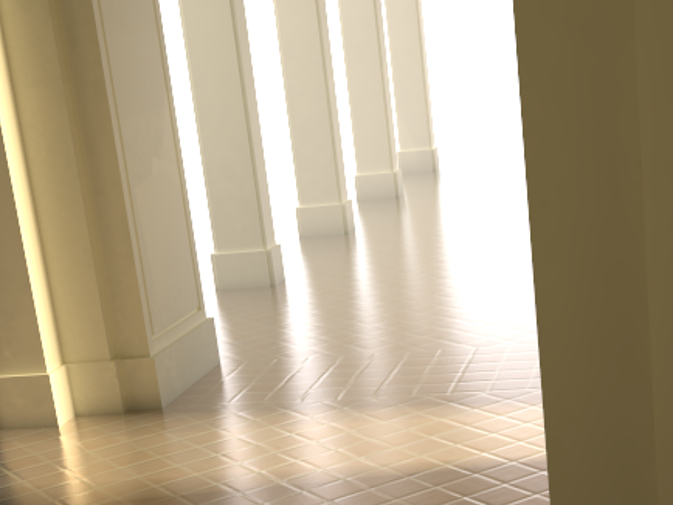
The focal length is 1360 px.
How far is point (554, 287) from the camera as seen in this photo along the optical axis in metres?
5.53

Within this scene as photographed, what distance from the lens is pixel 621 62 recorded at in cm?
533

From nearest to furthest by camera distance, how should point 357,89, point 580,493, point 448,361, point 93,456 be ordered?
1. point 580,493
2. point 93,456
3. point 448,361
4. point 357,89

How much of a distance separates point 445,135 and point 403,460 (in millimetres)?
27244

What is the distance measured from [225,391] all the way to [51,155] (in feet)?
7.58

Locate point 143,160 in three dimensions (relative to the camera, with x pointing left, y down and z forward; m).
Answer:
(1.54, -0.72, 11.19)

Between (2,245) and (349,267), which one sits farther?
(349,267)

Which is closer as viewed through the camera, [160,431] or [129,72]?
[160,431]

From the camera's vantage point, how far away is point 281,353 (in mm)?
12432

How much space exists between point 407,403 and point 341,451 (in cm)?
117

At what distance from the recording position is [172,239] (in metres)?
11.7

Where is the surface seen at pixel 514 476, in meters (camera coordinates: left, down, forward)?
(-1.09, 1.37, 8.24)

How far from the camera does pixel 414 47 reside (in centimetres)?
2681

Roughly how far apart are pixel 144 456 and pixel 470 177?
53.5 feet

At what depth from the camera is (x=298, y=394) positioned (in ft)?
35.7

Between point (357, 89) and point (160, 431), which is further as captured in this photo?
point (357, 89)

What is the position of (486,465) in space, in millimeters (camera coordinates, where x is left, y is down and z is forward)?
(-950, 1346, 8514)

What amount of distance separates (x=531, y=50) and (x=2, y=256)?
6241 mm

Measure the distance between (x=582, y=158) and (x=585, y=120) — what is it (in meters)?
0.15

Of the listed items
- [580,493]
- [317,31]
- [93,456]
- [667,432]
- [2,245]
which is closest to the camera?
[667,432]

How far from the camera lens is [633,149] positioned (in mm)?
5366

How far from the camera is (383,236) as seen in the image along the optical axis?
62.7ft

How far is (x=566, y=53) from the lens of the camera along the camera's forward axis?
537 cm
